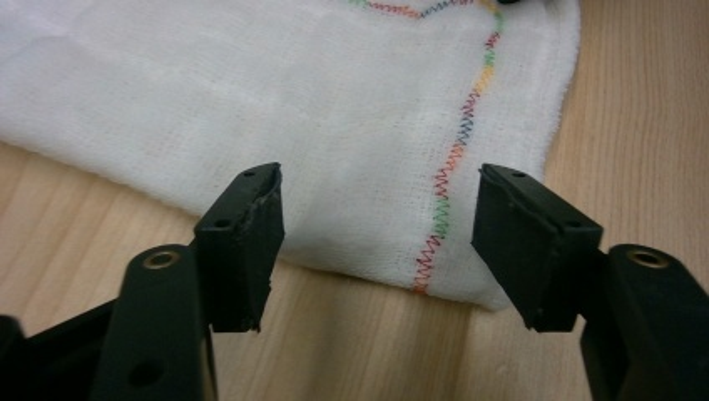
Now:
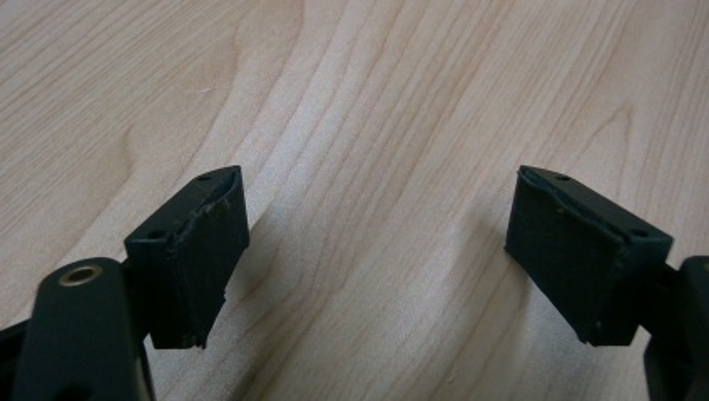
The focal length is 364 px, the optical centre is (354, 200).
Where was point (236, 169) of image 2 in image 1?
on the gripper
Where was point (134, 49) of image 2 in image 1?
out of view
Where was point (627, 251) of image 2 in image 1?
on the gripper
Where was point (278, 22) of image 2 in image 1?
out of view
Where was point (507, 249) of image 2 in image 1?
on the gripper
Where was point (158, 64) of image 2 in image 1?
out of view
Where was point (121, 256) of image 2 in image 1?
on the gripper
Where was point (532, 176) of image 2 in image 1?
on the gripper
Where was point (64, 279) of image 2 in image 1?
on the gripper
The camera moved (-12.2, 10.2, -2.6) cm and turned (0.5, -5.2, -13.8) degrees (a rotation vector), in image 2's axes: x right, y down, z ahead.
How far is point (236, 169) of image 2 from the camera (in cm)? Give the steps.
In image 1: it moves with the camera, so can't triangulate
Estimated depth ≈ 9.1 cm
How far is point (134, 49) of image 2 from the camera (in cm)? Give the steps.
In image 1: out of view, so can't triangulate
Estimated depth ≈ 13.1 cm
